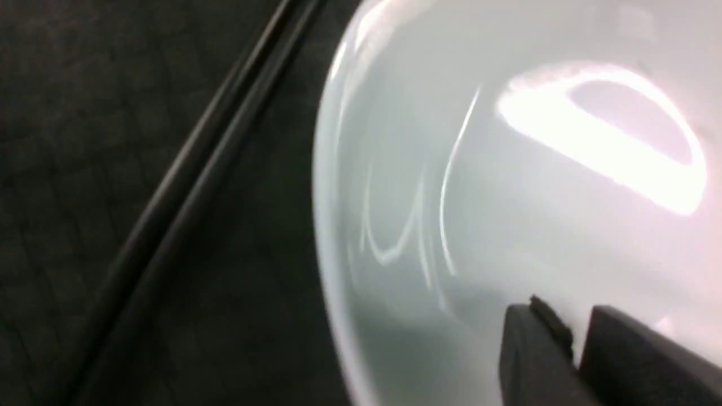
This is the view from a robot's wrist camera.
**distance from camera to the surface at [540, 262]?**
About 4.8 inches

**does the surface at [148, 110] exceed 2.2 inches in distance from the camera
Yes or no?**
Yes

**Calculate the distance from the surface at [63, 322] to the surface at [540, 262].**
About 4.5 inches

